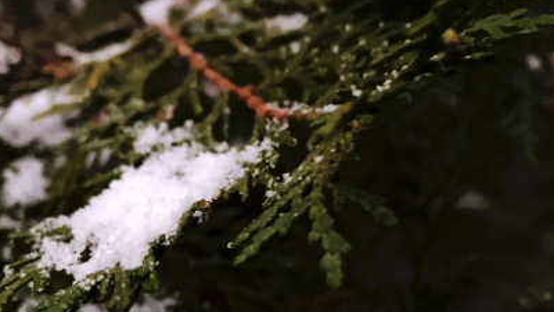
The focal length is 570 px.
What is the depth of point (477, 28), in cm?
6.9
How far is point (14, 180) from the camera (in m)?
0.112
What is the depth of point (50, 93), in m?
0.127
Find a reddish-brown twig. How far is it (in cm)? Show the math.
Location: (219, 78)
Endpoints: (154, 27), (281, 119)
Size in pixels = √((281 - 154)² + (119 - 27)²) = 157 px
Real size ≈ 3.1 cm
Depth = focal length · real size / size in pixels = 570 · 3.1 / 157 = 11.3 cm
